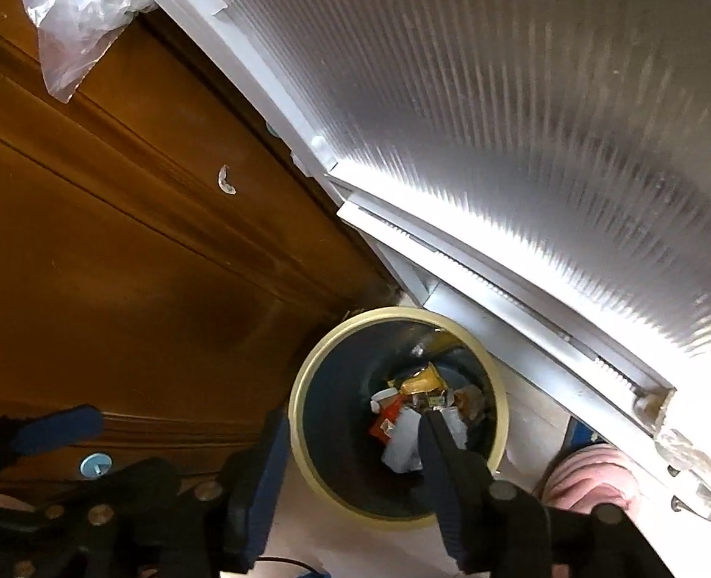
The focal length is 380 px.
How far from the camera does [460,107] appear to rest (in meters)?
0.11

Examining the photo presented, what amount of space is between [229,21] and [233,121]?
11.6 centimetres

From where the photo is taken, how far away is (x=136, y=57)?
154mm

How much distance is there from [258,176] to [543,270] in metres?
0.22

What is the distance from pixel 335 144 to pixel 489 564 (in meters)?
0.20

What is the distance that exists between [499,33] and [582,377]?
18.0 cm

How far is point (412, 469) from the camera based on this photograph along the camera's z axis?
0.49 meters

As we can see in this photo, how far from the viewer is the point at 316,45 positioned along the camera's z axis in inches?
4.86

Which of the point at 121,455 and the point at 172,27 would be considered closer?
the point at 172,27

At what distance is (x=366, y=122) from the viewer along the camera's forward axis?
0.16 m

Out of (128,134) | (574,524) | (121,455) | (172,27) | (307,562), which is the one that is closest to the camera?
(574,524)

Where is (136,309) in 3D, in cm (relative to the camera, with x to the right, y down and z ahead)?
(-17.1, 1.3, 25.5)

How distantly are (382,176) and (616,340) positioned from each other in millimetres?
149

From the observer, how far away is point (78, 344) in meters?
0.22

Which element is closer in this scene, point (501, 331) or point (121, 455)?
point (121, 455)

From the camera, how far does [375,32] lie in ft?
0.32

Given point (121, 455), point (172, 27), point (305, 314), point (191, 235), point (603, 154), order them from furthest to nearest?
point (305, 314), point (121, 455), point (191, 235), point (172, 27), point (603, 154)

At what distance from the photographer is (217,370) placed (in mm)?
368

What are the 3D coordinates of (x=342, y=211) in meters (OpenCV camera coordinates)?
(-0.009, -0.056, 0.267)

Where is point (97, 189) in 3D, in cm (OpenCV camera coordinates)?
(-15.8, -6.5, 18.5)

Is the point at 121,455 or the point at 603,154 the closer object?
the point at 603,154

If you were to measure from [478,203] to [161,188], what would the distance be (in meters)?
0.20

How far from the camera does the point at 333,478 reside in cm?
39.3
